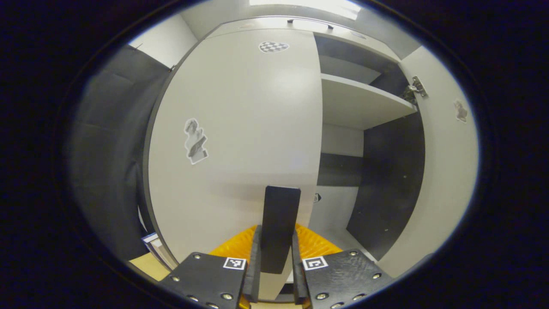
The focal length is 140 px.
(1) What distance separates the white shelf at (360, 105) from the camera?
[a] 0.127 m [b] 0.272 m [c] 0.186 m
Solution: [b] 0.272 m
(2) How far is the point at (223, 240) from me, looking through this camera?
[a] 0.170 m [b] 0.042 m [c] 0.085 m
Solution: [a] 0.170 m
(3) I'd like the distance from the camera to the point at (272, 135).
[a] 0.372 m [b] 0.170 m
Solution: [b] 0.170 m
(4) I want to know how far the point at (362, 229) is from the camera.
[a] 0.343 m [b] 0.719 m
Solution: [a] 0.343 m
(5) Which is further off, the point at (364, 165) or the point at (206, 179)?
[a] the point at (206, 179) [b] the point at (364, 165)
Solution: [b] the point at (364, 165)
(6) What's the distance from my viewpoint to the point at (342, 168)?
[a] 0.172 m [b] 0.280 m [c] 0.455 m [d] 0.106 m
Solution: [c] 0.455 m
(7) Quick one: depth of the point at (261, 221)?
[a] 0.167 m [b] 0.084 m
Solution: [a] 0.167 m
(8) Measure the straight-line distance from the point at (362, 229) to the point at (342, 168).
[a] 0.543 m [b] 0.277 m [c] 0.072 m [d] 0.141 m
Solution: [b] 0.277 m
